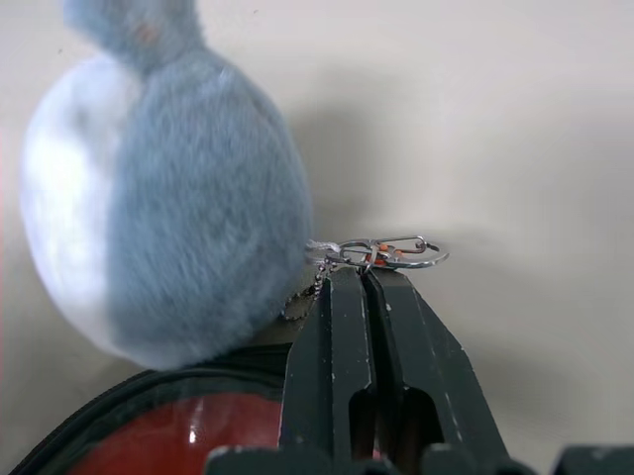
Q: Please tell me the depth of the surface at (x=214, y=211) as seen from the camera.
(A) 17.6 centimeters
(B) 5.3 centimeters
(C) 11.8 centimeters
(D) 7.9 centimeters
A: D
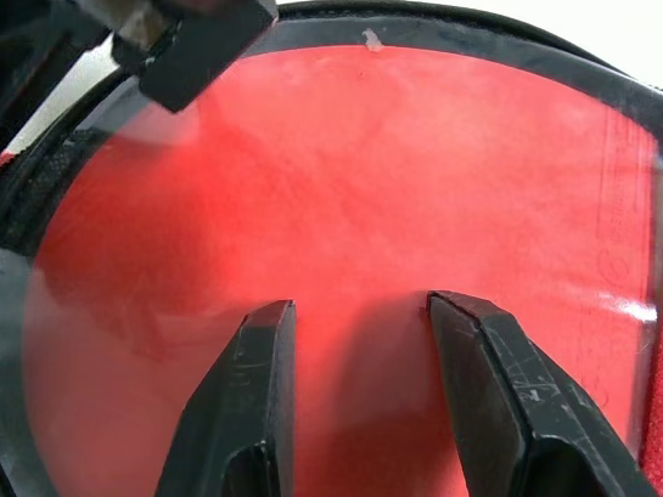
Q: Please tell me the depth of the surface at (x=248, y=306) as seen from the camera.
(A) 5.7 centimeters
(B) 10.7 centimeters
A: B
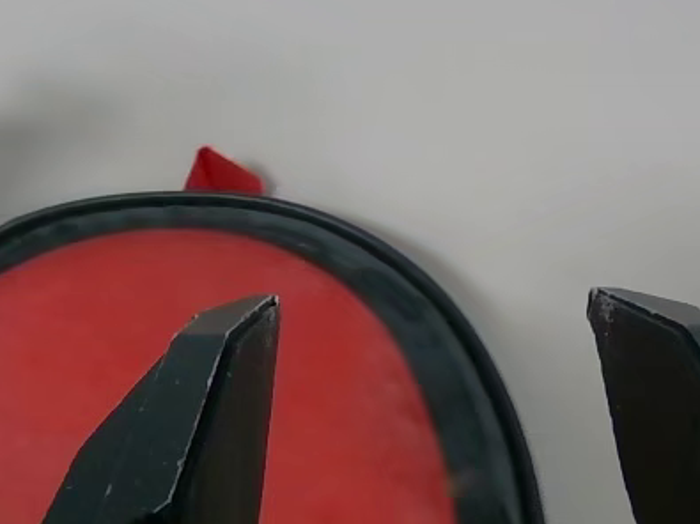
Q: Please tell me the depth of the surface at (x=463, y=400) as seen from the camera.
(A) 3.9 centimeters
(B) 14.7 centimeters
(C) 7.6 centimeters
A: B
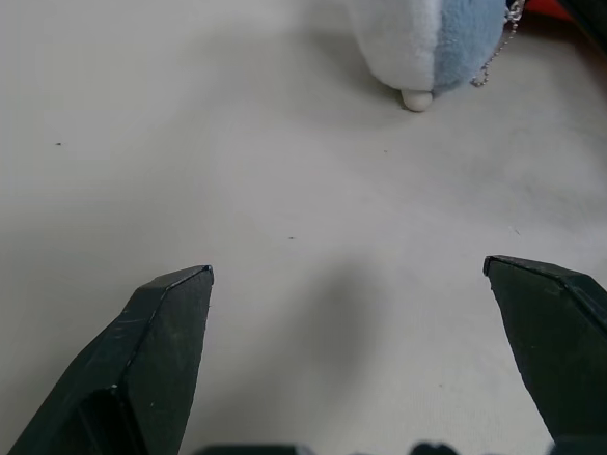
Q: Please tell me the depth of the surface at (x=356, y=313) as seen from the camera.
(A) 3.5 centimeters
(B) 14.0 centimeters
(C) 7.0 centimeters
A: B
